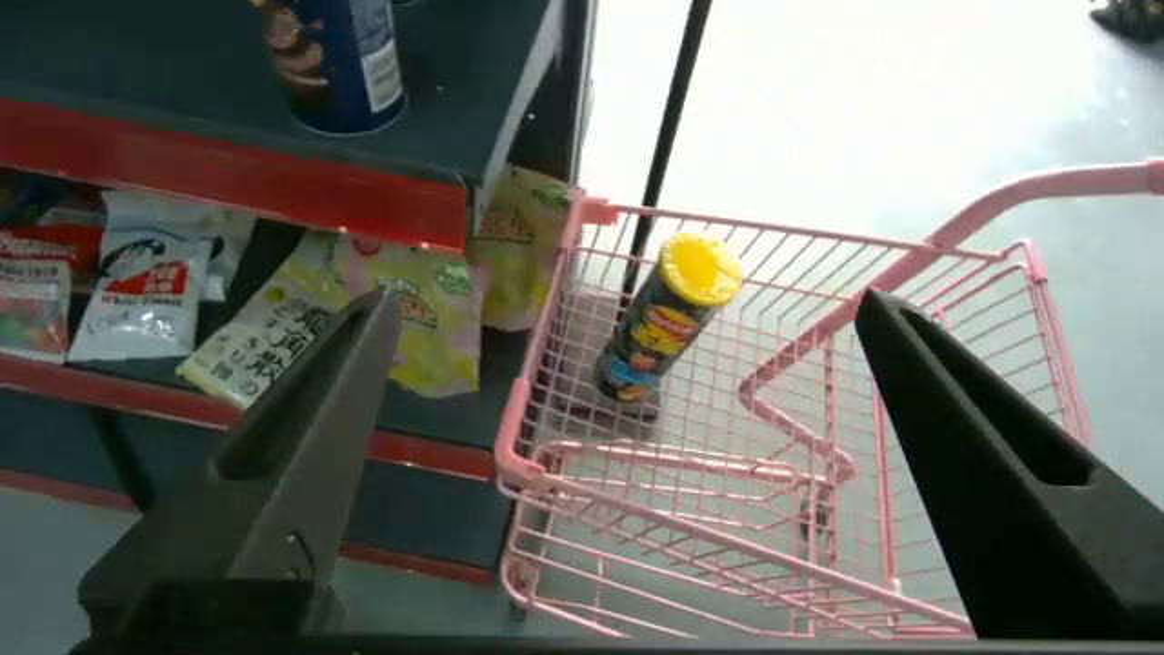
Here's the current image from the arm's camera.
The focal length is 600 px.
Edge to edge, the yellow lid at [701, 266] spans 69 mm.
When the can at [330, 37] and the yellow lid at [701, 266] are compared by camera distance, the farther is the yellow lid.
